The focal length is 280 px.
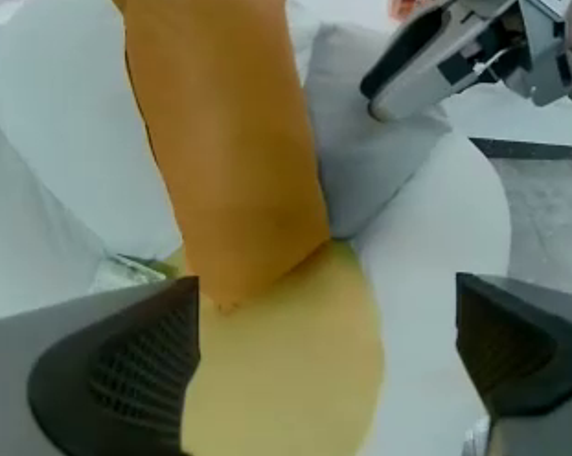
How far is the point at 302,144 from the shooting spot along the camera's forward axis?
0.308m

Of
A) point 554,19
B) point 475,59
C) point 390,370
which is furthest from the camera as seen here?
point 390,370

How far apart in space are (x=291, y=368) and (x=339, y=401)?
7.1 cm

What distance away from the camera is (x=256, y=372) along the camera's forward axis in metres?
0.351

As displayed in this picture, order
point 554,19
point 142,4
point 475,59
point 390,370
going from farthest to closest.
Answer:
point 390,370 → point 142,4 → point 475,59 → point 554,19

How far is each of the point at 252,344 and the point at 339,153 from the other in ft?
0.914

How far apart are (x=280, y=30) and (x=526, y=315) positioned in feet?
0.996

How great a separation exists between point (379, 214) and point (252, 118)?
0.823 feet

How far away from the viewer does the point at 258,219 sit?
322mm

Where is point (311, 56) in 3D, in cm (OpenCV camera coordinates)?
(3.2, -24.7, 34.9)

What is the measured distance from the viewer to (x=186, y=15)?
0.663ft

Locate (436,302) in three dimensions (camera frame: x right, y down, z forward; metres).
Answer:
(0.197, 0.110, 0.351)

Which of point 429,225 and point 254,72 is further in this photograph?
point 429,225

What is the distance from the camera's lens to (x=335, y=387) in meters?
0.342

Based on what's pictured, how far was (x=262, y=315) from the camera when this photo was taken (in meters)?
0.379

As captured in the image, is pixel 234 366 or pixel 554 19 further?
pixel 234 366

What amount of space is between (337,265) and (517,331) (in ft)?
1.140

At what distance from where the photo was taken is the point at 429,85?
14.6 centimetres

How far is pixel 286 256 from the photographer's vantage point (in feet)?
1.211

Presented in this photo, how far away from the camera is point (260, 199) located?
0.312m

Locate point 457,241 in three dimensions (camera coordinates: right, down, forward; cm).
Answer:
(25.2, 3.2, 37.7)

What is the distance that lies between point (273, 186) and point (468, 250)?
0.305 metres

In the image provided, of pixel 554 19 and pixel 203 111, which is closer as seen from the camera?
pixel 554 19
